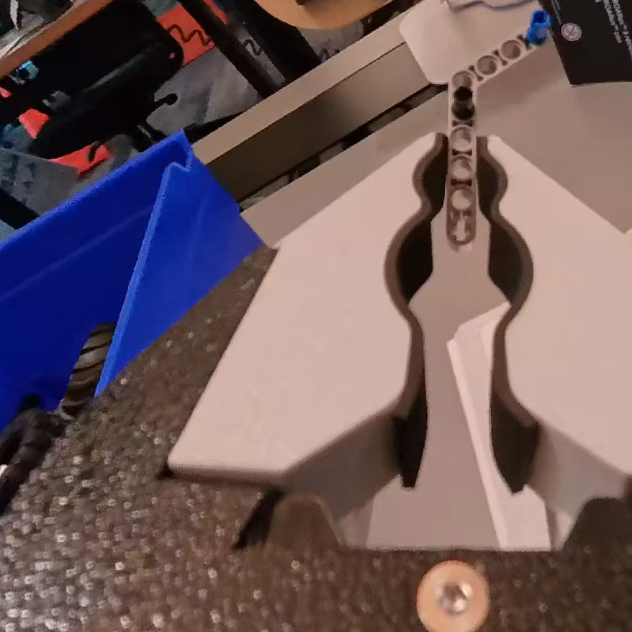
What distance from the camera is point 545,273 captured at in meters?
0.086

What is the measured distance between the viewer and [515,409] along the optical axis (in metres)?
0.071

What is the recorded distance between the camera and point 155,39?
2.123 metres

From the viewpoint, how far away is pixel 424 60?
0.417 m

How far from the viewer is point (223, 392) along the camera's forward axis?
0.265 feet

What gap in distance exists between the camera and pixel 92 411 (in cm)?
8.3

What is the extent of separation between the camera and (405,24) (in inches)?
18.83

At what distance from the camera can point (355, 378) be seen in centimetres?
7.8
